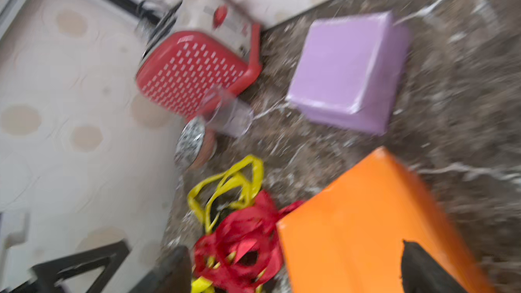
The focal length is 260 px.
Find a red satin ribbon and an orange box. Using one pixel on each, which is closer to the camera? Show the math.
Red satin ribbon: pixel (244, 232), depth ≈ 42.7 cm
Orange box: pixel (342, 235), depth ≈ 22.8 cm
Compare the depths: 22.8 < 42.7
Answer: orange box
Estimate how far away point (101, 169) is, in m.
0.613
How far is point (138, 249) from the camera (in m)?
0.652
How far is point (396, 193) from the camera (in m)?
0.210
